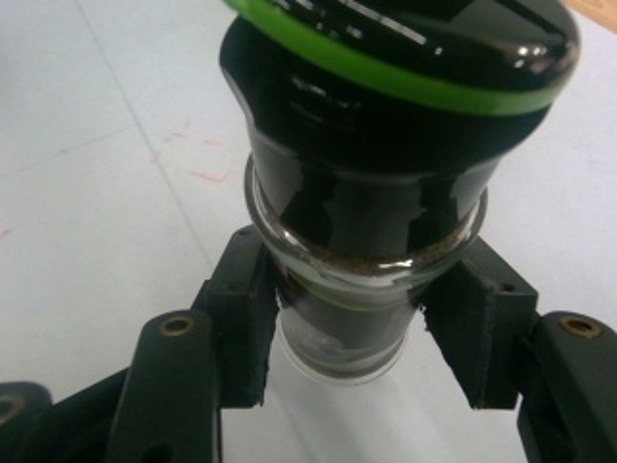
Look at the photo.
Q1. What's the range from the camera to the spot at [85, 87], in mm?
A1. It's 255 mm away.

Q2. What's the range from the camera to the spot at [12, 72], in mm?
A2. It's 265 mm away.

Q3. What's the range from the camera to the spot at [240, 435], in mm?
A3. It's 152 mm away.

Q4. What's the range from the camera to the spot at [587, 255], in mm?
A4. It's 187 mm away.

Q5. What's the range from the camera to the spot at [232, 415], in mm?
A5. It's 155 mm away.

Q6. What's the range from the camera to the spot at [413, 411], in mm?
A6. It's 154 mm away.

